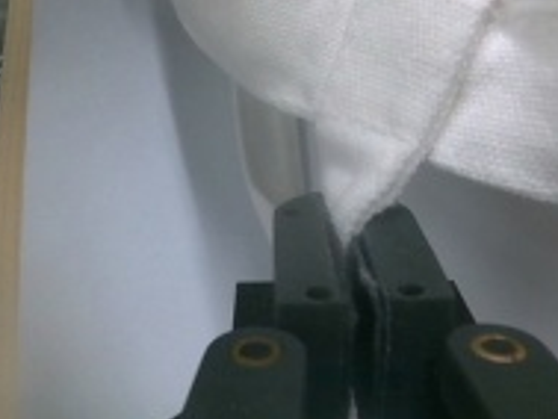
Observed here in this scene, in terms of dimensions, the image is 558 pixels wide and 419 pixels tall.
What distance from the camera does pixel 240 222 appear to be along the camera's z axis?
0.209 meters

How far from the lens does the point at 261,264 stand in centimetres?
19.9

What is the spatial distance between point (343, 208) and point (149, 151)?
0.489 ft

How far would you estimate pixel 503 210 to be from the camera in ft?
0.627

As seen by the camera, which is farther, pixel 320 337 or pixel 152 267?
pixel 152 267

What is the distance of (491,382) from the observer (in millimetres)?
63

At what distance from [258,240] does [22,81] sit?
14.3 centimetres

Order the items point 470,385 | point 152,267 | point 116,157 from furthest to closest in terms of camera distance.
point 116,157 → point 152,267 → point 470,385

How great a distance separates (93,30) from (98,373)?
158mm

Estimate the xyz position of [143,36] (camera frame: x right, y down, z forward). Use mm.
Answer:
(-57, -73, 271)

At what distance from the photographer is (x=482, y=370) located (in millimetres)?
65

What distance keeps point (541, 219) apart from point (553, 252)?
0.036ft

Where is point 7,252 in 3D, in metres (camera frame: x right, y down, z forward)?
(-0.098, 0.015, 0.230)

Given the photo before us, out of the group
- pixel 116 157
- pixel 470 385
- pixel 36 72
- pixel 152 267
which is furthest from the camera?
pixel 36 72

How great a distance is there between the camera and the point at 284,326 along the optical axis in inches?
3.07

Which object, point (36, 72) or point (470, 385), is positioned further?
point (36, 72)

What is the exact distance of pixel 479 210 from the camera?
0.633ft

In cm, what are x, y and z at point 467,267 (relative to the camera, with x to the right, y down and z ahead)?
(5.4, 1.7, 18.4)

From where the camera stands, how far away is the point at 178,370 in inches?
7.33

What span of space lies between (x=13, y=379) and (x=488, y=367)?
0.173 metres

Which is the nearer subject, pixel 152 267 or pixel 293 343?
pixel 293 343

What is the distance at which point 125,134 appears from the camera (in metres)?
0.243

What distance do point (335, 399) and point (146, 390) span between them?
120 mm
